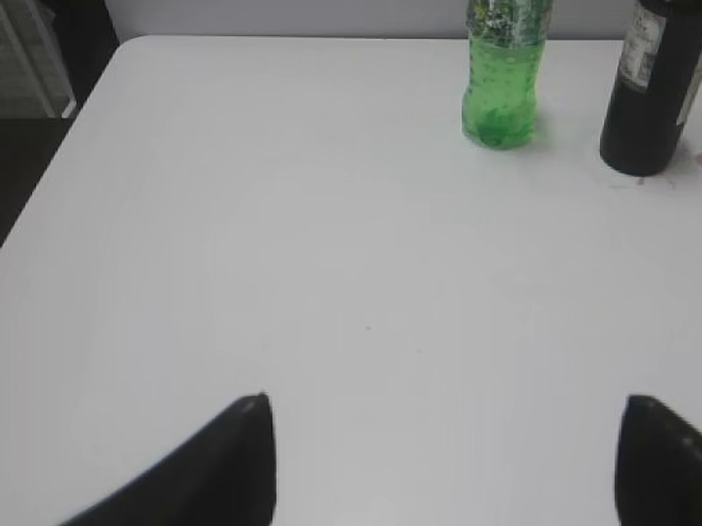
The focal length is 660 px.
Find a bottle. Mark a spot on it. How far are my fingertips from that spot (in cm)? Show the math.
Where the fingertips would meet: at (445, 446), depth ≈ 12.0 cm
Bottle: at (681, 6), depth ≈ 43.6 cm
Ahead = object depth - fingertip depth = 43.6 - 12.0 = 31.6 cm
Right of the fingertips ≈ 16.0 cm
Down from the fingertips ≈ -20.5 cm
Total distance = sqrt(ahead^2 + right^2 + down^2) = sqrt(31.6^2 + 16.0^2 + (-20.5)^2) = 40.9 cm
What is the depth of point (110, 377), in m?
0.396
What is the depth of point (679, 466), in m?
0.094
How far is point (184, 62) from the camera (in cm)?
63.6
